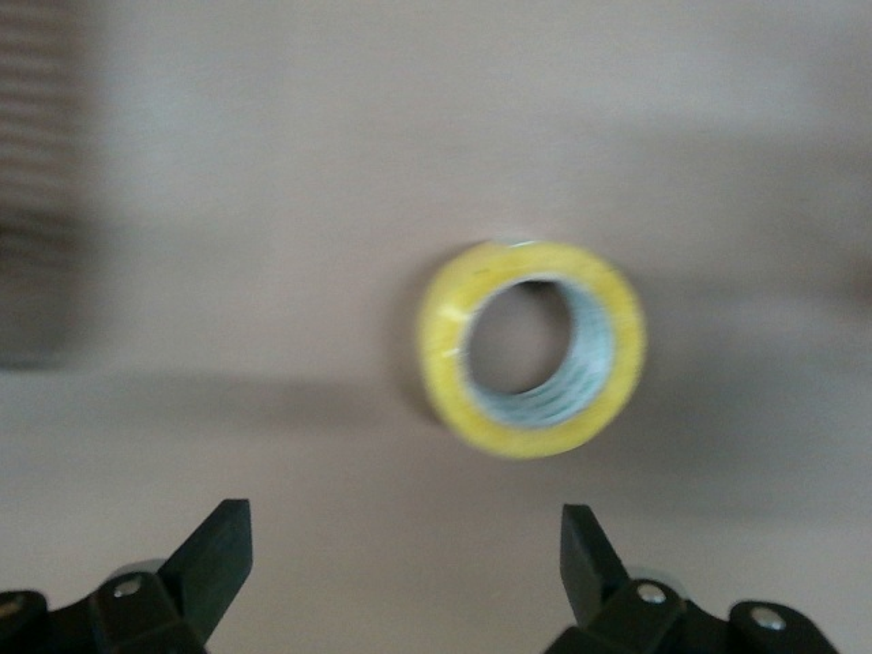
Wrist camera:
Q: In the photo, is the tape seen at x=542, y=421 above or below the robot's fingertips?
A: Above.
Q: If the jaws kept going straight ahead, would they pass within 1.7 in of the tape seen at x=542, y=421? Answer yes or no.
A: No.
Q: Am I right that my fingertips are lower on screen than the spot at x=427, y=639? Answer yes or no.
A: No.
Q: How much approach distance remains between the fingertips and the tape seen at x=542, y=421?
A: Approximately 0.112 m.
